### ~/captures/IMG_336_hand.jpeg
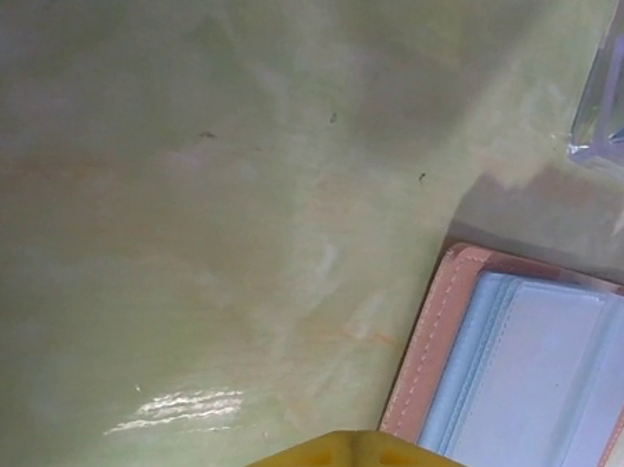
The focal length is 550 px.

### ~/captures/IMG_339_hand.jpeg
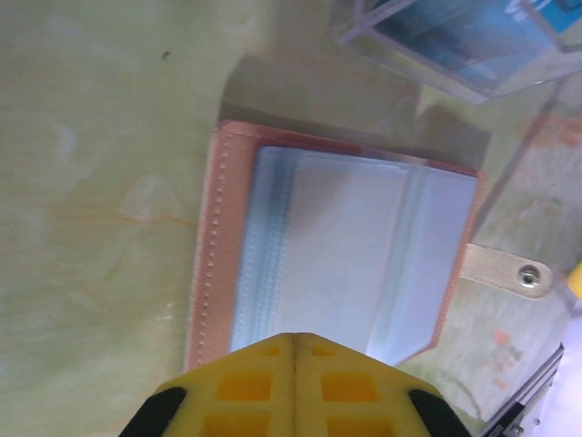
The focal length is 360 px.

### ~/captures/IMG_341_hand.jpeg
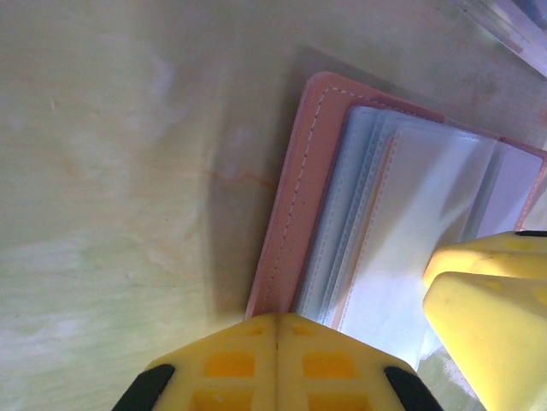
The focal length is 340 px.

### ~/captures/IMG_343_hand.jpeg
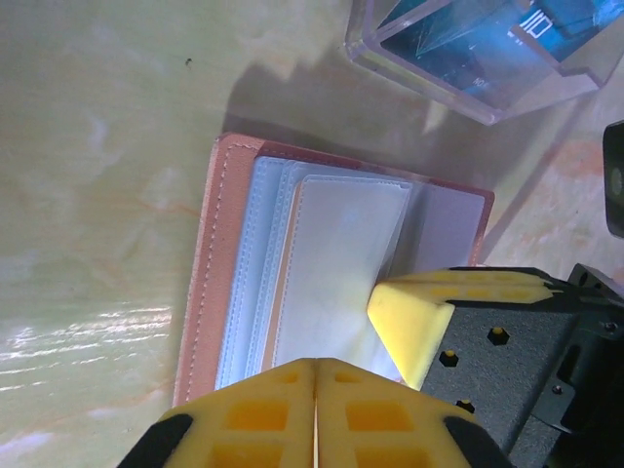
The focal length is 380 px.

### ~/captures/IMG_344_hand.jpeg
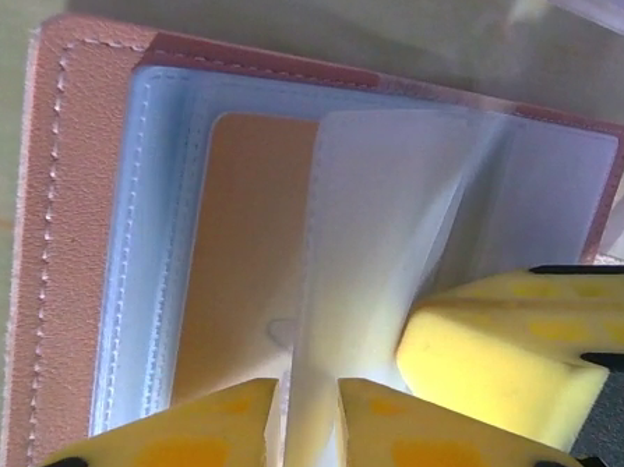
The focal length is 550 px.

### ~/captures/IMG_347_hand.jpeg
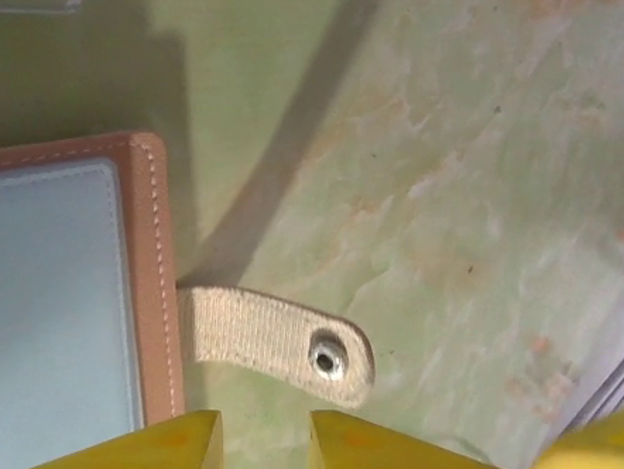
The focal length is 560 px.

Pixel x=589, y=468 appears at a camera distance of 9.7 cm.
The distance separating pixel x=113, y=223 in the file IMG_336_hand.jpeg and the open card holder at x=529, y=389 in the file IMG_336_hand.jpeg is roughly 12.6 cm.
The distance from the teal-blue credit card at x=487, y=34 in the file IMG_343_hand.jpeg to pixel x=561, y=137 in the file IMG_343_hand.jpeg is 16.5 cm.
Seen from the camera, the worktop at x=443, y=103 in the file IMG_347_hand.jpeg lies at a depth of 21.0 cm.
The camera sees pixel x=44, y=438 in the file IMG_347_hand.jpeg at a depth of 10.7 cm.
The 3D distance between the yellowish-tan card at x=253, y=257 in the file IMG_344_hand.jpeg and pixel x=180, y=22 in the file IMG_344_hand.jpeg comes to 4.0 cm.
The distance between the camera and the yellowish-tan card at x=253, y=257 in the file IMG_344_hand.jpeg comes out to 9.6 cm.
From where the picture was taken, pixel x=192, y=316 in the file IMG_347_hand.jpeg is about 14.0 cm away.
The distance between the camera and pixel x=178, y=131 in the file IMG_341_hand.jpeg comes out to 6.5 cm.
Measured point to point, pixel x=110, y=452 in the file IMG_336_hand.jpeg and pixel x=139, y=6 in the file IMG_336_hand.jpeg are 7.2 cm apart.
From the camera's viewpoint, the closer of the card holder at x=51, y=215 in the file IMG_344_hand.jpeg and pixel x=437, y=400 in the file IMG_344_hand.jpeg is the card holder at x=51, y=215 in the file IMG_344_hand.jpeg.
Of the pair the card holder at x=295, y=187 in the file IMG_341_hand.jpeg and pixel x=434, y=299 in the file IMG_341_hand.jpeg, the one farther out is pixel x=434, y=299 in the file IMG_341_hand.jpeg.
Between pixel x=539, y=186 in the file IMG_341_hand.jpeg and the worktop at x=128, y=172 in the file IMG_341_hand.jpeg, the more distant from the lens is pixel x=539, y=186 in the file IMG_341_hand.jpeg.
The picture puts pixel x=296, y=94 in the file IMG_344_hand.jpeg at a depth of 8.9 cm.
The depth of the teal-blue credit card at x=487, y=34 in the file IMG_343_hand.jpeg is 13.2 cm.
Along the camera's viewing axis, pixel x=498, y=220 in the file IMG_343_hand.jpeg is 23.1 cm out.
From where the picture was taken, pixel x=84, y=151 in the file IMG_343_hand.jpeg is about 8.9 cm away.
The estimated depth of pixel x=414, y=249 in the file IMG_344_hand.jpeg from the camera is 11.8 cm.
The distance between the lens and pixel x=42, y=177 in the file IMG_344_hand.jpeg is 7.6 cm.
